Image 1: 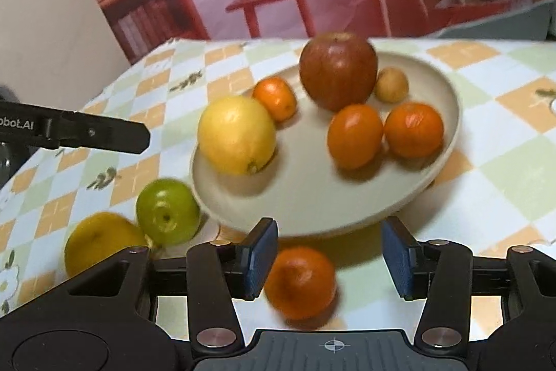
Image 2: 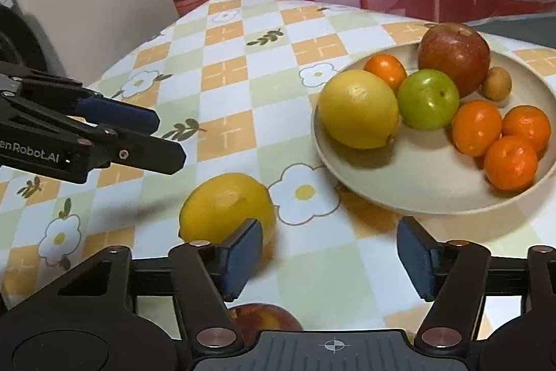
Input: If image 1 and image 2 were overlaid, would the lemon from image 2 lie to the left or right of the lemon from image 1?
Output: right
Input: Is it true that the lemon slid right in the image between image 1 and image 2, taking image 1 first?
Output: yes
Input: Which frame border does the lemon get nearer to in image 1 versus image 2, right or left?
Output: left
